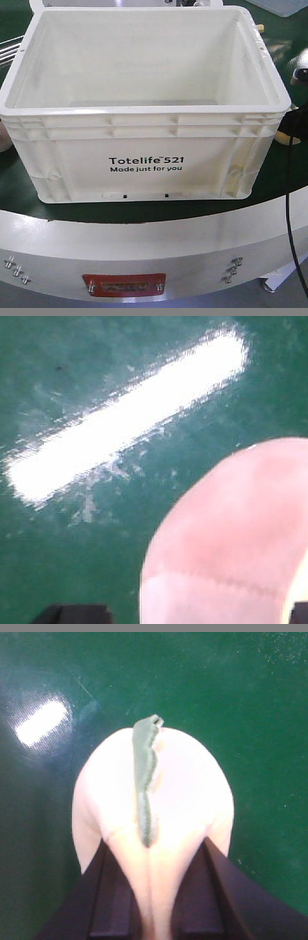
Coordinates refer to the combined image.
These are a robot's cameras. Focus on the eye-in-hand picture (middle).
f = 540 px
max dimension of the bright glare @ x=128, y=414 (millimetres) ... 120
